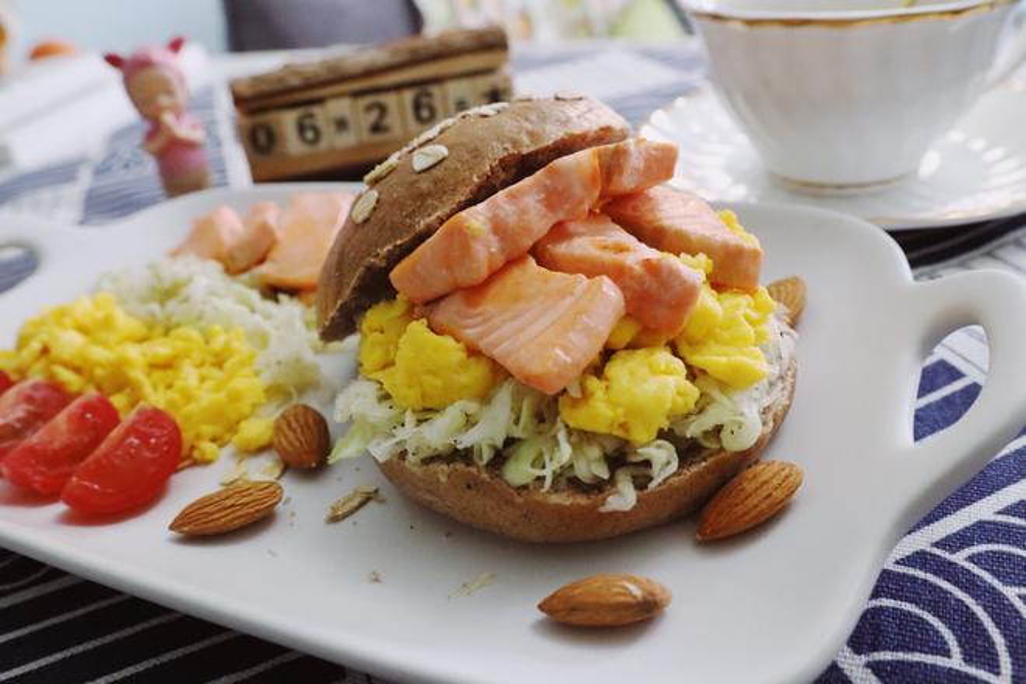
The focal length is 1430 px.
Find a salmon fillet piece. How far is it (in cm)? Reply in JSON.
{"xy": [526, 215], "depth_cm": 29.1}
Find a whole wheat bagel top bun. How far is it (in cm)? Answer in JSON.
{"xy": [448, 191], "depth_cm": 29.6}
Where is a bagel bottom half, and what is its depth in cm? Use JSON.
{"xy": [577, 506], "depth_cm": 27.2}
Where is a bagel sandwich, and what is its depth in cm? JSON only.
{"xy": [554, 325], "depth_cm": 27.6}
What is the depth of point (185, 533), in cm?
29.4
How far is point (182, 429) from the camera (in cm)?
32.5
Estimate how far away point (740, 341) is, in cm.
28.9
